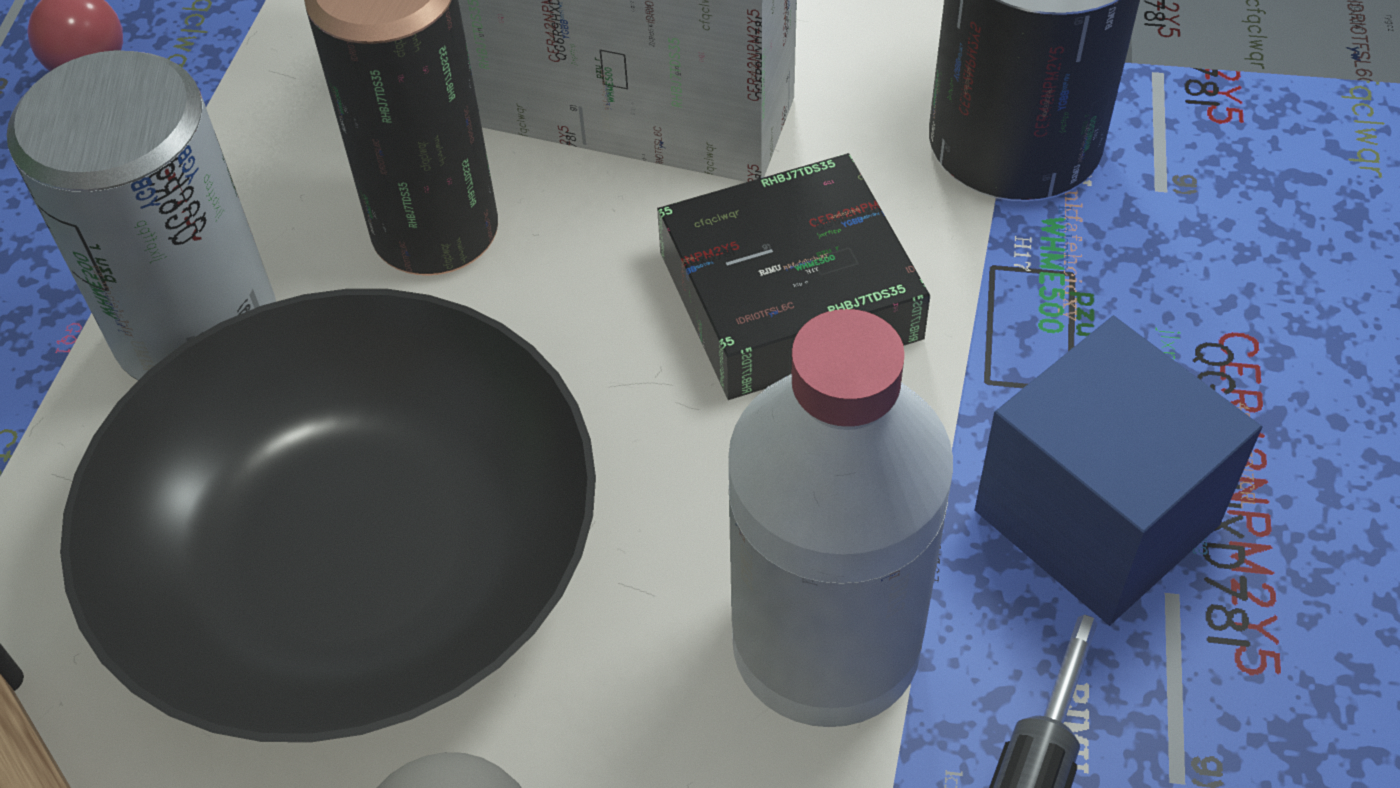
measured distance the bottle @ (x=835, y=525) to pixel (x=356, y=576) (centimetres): 20.9
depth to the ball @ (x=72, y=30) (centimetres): 73.0
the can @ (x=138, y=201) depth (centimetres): 56.9
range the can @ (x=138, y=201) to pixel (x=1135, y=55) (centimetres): 133.9
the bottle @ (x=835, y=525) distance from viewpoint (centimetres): 47.0
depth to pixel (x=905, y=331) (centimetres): 65.1
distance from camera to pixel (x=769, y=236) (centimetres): 65.6
